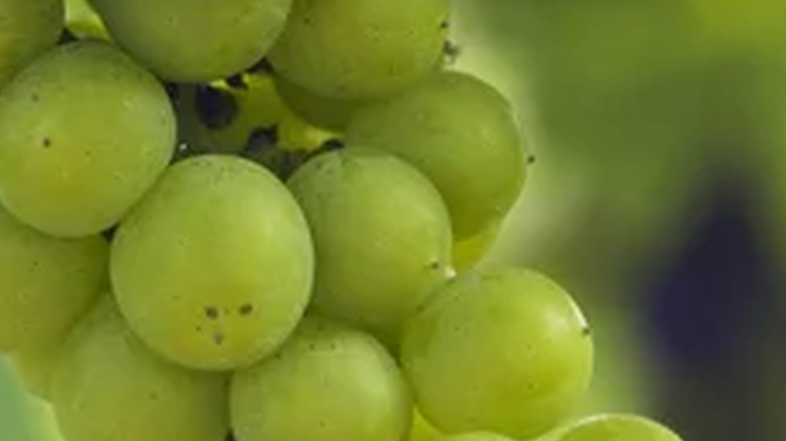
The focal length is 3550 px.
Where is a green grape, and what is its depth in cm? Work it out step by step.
Position in the image: (212, 263)
Endpoints: (194, 366), (232, 160)
Size in pixels = sqrt((232 - 194)^2 + (366 - 160)^2) = 209 px
Physical size: about 1.6 cm
Depth = focal length * physical size / size in pixels = 3550 * 1.6 / 209 = 27.2 cm
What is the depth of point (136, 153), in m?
0.272
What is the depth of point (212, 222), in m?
0.270
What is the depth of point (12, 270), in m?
0.279
